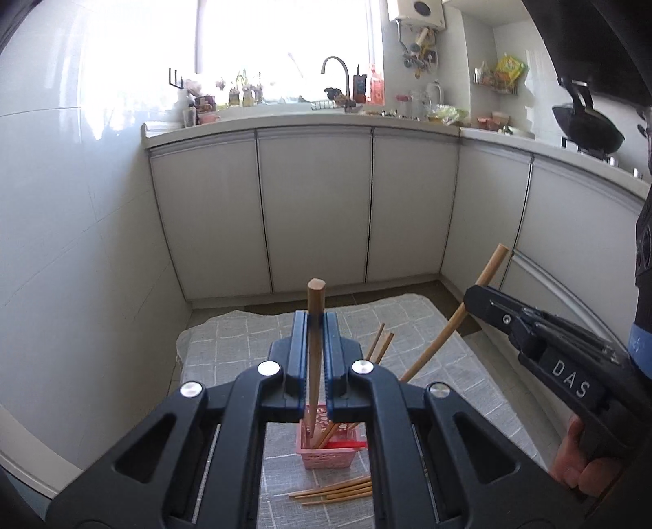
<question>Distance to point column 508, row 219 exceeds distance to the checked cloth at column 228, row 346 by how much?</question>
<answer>181 mm</answer>
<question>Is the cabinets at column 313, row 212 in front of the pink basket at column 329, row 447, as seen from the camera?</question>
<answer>no</answer>
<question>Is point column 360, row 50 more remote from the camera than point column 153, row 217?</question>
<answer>yes</answer>
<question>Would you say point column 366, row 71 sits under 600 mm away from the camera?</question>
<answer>no</answer>
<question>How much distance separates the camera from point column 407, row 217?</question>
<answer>940 mm</answer>
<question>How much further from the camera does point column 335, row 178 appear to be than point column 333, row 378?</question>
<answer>760 mm</answer>
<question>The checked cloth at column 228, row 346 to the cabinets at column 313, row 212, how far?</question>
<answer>550 mm</answer>
